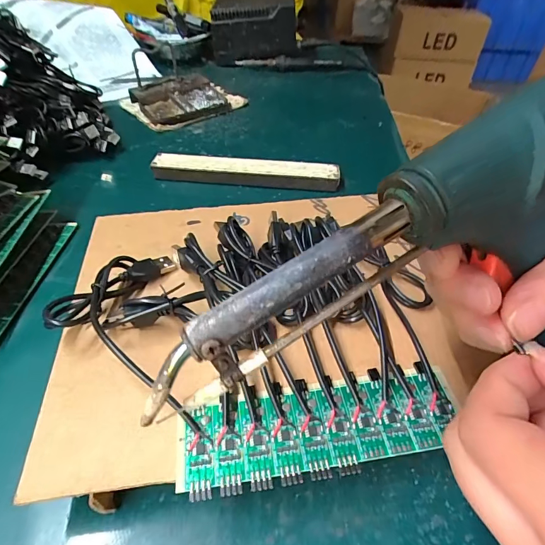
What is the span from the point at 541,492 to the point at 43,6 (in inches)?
33.11

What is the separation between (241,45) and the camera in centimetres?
66.9

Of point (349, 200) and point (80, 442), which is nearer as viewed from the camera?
point (80, 442)

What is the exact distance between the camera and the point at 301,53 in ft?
2.133

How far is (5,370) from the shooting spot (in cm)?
24.0

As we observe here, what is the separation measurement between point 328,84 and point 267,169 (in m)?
0.307

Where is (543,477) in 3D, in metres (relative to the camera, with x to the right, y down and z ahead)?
(0.073, 0.055, 0.100)

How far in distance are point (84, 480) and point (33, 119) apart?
0.385m

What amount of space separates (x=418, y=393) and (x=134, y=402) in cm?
14.9

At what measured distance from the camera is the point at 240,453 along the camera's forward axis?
17.3 centimetres

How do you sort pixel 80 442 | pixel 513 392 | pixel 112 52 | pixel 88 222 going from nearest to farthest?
pixel 513 392 → pixel 80 442 → pixel 88 222 → pixel 112 52

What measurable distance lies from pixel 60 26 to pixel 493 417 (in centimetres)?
78.7

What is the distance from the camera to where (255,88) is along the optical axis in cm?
59.5

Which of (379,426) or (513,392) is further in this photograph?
(379,426)

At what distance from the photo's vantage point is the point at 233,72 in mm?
653

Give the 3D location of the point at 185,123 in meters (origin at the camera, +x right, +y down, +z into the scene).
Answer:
(-0.117, -0.198, 0.496)

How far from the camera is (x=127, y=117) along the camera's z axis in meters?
0.516

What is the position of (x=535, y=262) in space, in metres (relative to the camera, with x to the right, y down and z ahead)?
(0.105, -0.004, 0.149)

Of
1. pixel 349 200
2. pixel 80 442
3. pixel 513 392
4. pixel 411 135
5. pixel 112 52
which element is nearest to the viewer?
pixel 513 392

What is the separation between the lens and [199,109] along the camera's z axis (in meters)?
0.509

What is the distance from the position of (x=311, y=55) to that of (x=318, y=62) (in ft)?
0.056

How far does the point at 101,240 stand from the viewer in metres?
0.281

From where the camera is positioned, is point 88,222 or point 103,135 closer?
point 88,222
